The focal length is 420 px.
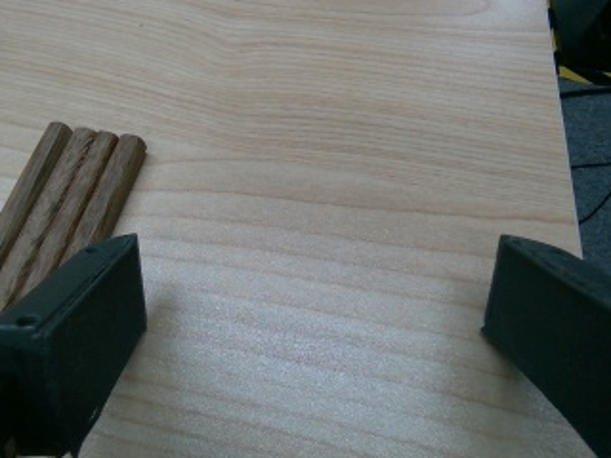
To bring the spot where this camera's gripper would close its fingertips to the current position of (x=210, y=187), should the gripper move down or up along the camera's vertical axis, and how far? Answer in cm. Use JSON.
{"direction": "up", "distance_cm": 2.0}

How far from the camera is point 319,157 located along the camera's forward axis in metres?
0.12

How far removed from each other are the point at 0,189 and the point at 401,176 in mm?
116

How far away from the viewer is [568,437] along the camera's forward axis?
92mm

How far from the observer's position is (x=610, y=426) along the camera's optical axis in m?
0.07

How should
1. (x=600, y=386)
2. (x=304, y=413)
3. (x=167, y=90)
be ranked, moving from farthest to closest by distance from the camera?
1. (x=167, y=90)
2. (x=304, y=413)
3. (x=600, y=386)

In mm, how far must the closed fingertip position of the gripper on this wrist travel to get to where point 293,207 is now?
16

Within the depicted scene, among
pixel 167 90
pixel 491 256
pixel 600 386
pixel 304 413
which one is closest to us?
pixel 600 386

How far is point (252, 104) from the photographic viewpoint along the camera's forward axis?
0.13 m

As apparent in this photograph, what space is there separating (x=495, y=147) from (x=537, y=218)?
0.083 ft

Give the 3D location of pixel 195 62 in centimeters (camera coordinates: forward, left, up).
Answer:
(14.0, 3.8, 5.8)

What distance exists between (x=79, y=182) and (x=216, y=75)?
0.06 metres

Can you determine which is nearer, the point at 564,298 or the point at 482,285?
the point at 564,298

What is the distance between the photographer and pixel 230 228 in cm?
11.1

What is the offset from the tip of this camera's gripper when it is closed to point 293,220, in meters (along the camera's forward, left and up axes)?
(0.000, 0.005, 0.011)

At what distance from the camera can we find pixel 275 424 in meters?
0.09

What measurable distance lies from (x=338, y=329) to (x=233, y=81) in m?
0.09

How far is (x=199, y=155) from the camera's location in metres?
0.12

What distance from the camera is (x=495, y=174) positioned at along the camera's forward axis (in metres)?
0.12

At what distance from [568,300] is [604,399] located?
16 mm

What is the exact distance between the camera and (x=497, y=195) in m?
0.12

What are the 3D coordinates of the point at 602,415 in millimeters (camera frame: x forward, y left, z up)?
(67, -46, -29)

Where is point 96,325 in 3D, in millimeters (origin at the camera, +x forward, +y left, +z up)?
(66, 35, -16)

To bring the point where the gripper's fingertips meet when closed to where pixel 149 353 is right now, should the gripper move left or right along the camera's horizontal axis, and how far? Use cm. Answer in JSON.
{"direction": "left", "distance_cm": 3.8}

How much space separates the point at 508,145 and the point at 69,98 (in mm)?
140

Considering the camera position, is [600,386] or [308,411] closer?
[600,386]
